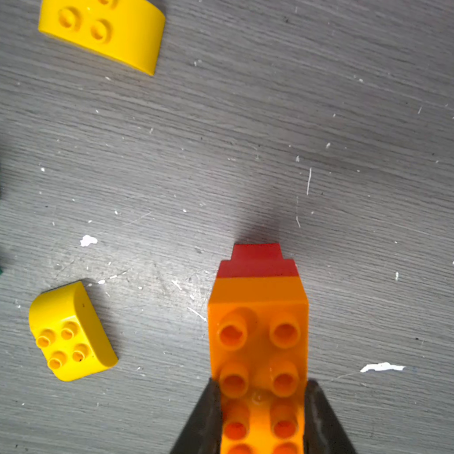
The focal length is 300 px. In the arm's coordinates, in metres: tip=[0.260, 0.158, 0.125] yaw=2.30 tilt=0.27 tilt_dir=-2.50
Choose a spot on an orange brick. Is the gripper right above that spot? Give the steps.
Orange brick: pixel (258, 338)
Spot straight below the gripper: (269, 394)
Offset right in the picture ~ -0.003 m
Offset up in the picture ~ 0.020 m
Picture right, in the arm's axes = (cos(yaw), sin(yaw)) = (cos(2.30), sin(2.30)) = (-0.666, 0.746)
Picture up, in the arm's axes = (-sin(yaw), cos(yaw)) = (-0.746, -0.666)
Move = offset right * picture right + offset up * picture up = -0.003 * (-0.666, 0.746) + 0.020 * (-0.746, -0.666) = (-0.013, -0.016) m
New position = tip + move = (0.260, 0.158) + (-0.013, -0.016) = (0.247, 0.142) m
Length of the move = sqrt((-0.013)**2 + (-0.016)**2) = 0.021 m
Lined up (within 0.02 m)? 0.021 >= 0.02, so no
